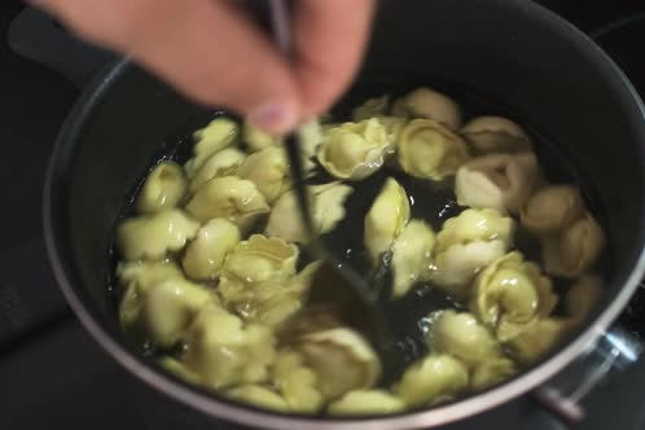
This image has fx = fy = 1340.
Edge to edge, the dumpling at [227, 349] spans 3 centimetres.
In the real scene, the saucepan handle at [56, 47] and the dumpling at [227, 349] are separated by 14 centimetres, point to point.
